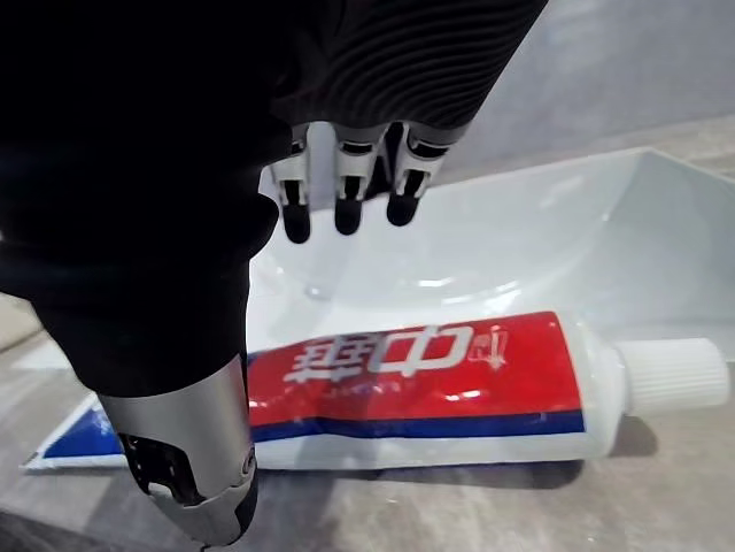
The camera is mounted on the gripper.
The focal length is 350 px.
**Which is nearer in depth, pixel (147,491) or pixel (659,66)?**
pixel (147,491)

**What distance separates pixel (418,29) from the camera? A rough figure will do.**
59 millimetres

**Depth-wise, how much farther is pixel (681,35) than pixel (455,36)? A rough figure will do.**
286 millimetres

